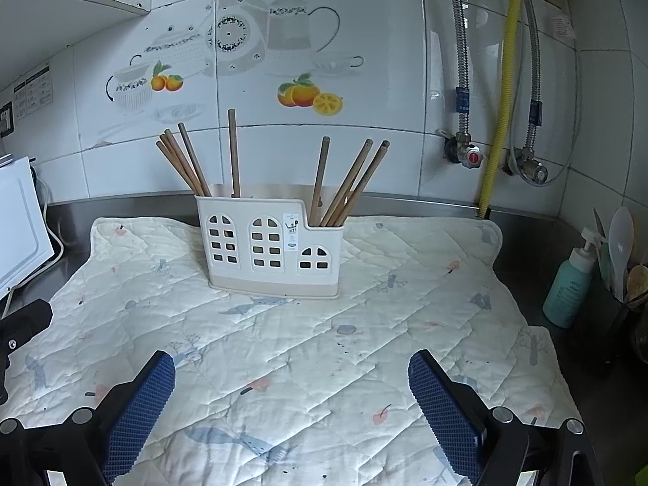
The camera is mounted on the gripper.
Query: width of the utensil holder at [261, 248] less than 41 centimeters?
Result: yes
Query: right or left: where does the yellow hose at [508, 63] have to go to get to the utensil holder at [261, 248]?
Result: left
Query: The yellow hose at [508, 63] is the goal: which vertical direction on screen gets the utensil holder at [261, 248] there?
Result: up
